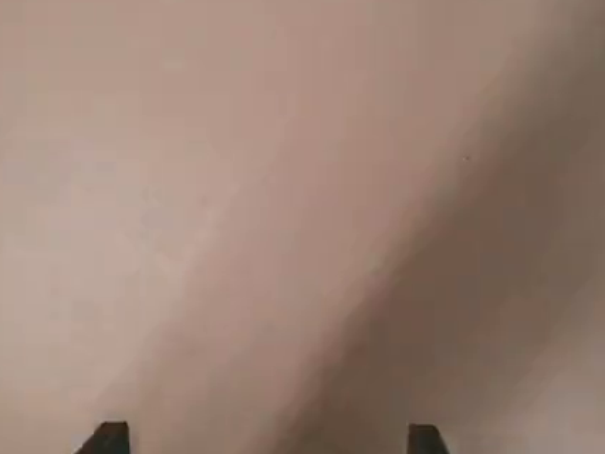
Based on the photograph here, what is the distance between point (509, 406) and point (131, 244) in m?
0.437

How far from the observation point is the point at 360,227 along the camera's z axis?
57.1 cm

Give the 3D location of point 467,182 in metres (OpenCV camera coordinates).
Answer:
(0.170, -0.045, 0.572)

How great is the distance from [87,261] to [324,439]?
0.313m

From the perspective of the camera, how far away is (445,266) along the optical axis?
0.576 m

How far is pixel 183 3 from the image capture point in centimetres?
55.3

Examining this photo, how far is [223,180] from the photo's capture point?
56.4 centimetres

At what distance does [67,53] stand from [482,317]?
501 millimetres

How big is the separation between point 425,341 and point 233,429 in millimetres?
225

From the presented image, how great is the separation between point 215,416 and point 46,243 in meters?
0.252

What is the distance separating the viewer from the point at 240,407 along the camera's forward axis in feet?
1.894

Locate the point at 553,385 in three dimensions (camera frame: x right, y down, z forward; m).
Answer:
(0.272, 0.172, 0.586)

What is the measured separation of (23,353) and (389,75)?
0.475 meters

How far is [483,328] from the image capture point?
58.0cm

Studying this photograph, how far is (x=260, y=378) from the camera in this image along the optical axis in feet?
1.891

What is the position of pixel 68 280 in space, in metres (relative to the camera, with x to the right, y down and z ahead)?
(-0.241, 0.055, 0.564)

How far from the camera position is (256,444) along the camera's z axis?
0.580 m

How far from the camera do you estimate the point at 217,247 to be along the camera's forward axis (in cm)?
56.8
